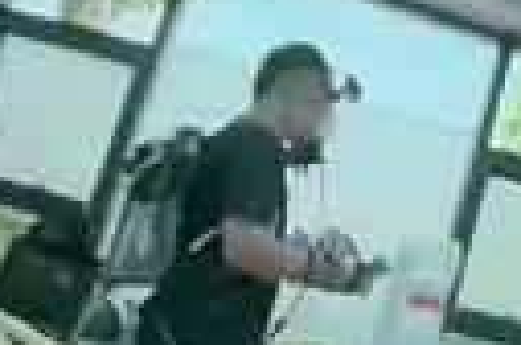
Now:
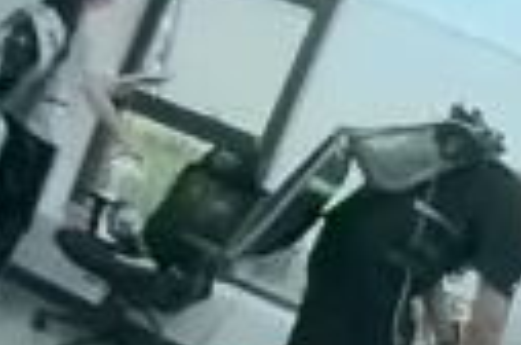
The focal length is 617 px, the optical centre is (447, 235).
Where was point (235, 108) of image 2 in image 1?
[61, 175]
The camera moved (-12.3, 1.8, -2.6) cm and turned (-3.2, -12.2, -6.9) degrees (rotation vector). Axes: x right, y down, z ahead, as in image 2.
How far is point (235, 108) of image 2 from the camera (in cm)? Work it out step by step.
In image 1: (61, 175)
Lens distortion: too large to triangulate
Depth by eye ~ 330.7 cm
